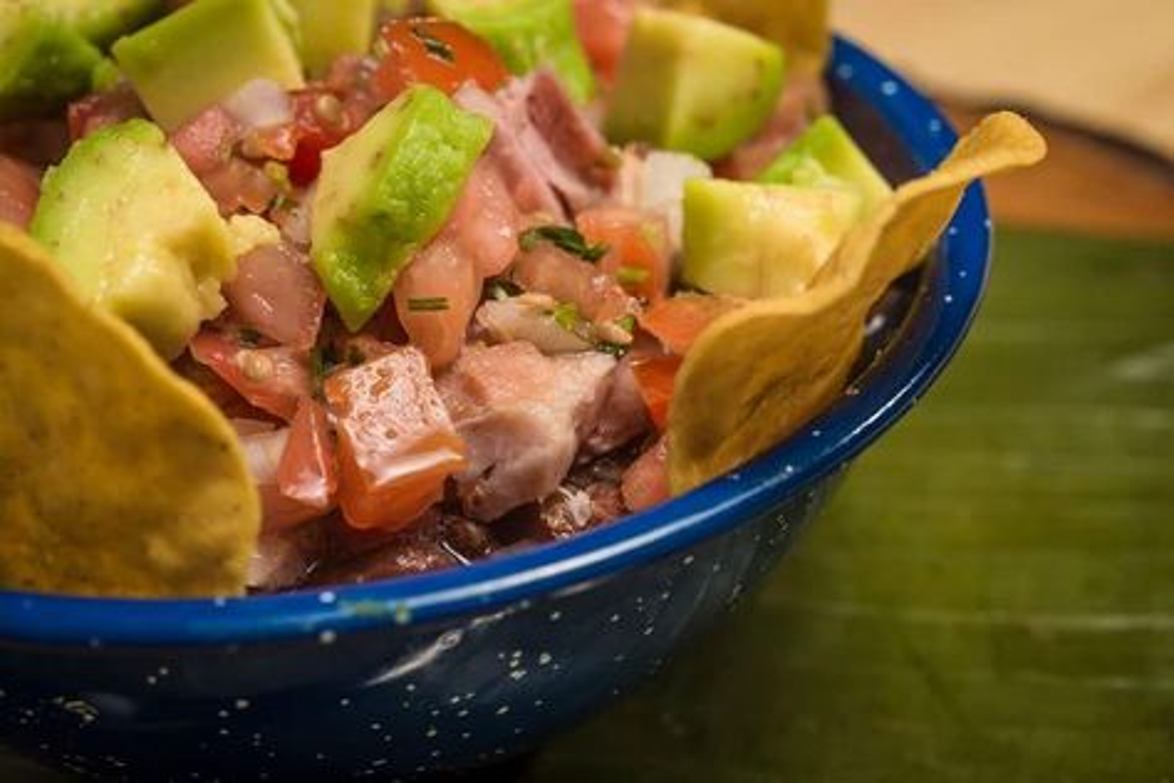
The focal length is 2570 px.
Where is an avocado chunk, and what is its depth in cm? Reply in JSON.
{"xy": [390, 196], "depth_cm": 30.9}
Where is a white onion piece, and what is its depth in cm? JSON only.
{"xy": [528, 328], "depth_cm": 32.4}
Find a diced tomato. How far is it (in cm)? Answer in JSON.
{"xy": [392, 439], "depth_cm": 30.4}
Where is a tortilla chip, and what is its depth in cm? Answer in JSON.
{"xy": [818, 323], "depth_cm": 30.6}
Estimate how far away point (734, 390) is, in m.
0.305
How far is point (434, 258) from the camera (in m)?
0.317
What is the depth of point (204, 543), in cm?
29.0
